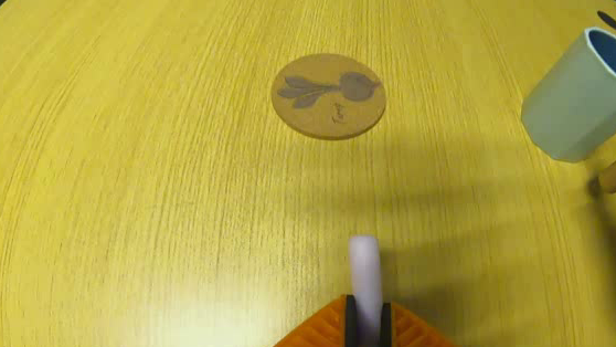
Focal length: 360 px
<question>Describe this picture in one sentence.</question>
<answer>An orange and black gripper holds a pale, rod-like object over a yellow wooden table with a round brown coaster and a pale blue-grey cup on it.</answer>
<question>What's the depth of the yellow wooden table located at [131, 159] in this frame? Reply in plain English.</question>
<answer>From the viewpoint of this photo, the yellow wooden table located at [131, 159] is 21.8 cm away.</answer>
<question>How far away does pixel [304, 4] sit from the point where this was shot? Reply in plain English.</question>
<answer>In camera coordinates, pixel [304, 4] has a depth of 31.1 cm.</answer>
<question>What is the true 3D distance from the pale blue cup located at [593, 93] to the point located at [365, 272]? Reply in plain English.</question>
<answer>In the real scene, the pale blue cup located at [593, 93] and the point located at [365, 272] are separated by 18.5 cm, point to point.</answer>
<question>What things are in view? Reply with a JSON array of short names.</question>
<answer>["yellow wooden table", "round brown coaster", "pale blue-grey cup", "pale rod-like object", "orange and black gripper fingers"]</answer>
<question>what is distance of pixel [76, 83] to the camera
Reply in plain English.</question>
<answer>The z-distance from the camera to pixel [76, 83] is 25.6 cm.</answer>
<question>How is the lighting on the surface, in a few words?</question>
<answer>Bright, with a glare patch at lower left.</answer>
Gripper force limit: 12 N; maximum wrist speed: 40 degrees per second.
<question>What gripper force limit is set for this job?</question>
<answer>The gripper force limit is 12 N.</answer>
